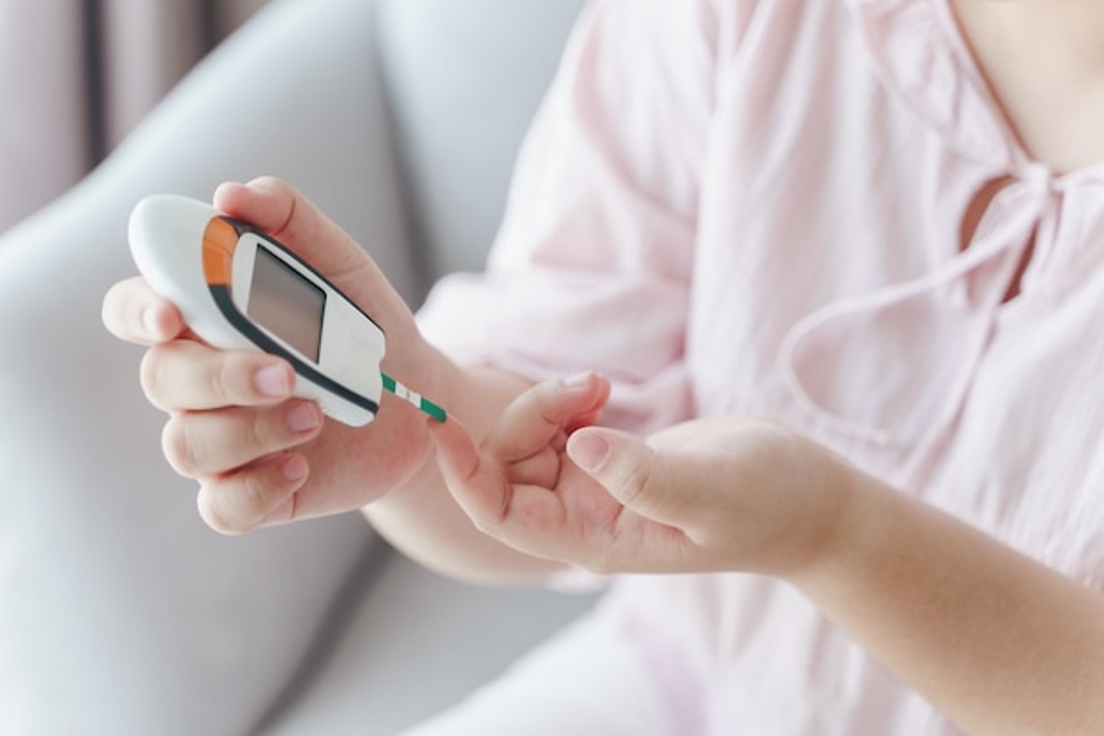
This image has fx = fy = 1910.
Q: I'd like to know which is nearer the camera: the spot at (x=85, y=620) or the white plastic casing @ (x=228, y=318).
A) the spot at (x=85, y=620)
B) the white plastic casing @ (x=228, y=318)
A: B)
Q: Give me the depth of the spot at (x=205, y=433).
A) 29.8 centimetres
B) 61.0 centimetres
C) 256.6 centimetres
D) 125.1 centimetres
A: B)
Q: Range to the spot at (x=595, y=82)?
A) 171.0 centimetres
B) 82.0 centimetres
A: B)
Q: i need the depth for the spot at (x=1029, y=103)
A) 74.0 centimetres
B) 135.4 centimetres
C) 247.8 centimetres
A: A)
